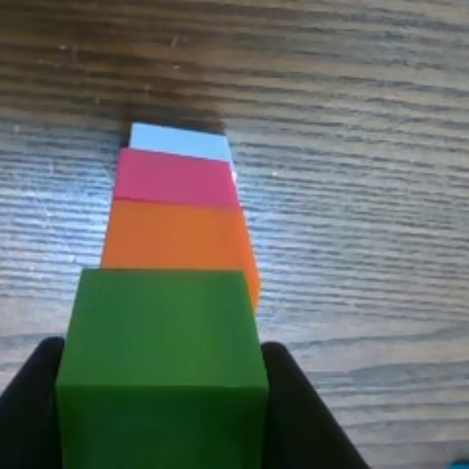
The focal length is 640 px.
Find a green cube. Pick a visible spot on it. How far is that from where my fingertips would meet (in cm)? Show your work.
Where the fingertips would meet: pixel (160, 377), depth ≈ 9.9 cm
Green cube: pixel (164, 390), depth ≈ 7.8 cm
Forward = object depth − fingertip depth = 7.8 − 9.9 = -2.1 cm
Right of the fingertips ≈ 0.0 cm
Down from the fingertips ≈ -0.5 cm
Straight-line distance = √(forward² + right² + down²) = √((-2.1)² + 0.0² + (-0.5)²) = 2.2 cm
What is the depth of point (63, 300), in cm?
19.2
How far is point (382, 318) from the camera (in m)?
0.196
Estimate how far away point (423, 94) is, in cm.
16.9
